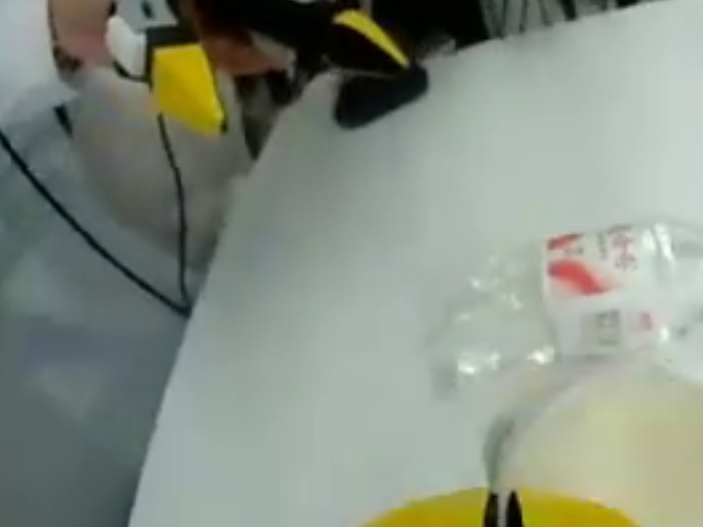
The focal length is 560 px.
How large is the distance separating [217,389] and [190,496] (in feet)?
0.261

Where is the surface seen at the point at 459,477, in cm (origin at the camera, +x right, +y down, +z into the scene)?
(4.8, 10.5, 25.7)

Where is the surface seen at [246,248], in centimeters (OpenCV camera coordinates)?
(-9.1, -1.2, 47.8)

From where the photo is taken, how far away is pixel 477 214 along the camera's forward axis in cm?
37.7

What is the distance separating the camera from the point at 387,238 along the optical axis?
1.322ft

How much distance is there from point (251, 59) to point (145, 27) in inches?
4.00

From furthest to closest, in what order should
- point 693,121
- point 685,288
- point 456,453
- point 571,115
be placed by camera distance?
point 571,115
point 693,121
point 456,453
point 685,288

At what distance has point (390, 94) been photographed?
0.526 metres

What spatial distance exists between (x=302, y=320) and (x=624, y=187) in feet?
0.766

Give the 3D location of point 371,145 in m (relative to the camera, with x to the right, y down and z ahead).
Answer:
(0.017, -0.107, 0.504)

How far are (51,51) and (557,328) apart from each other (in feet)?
1.137

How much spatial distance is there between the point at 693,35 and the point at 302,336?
1.386 ft

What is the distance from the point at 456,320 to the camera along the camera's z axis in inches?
11.96

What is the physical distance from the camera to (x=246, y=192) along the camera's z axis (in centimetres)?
54.7

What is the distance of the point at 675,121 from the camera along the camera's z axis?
1.146ft

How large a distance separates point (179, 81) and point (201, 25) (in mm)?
113

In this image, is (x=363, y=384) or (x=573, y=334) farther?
(x=363, y=384)

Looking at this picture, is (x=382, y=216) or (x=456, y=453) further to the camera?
(x=382, y=216)

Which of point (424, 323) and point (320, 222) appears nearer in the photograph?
point (424, 323)

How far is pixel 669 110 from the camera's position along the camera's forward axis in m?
0.358

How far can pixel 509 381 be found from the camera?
0.918 ft

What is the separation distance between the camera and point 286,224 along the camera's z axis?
476 millimetres

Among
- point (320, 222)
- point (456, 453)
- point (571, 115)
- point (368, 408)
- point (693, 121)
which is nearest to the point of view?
point (456, 453)
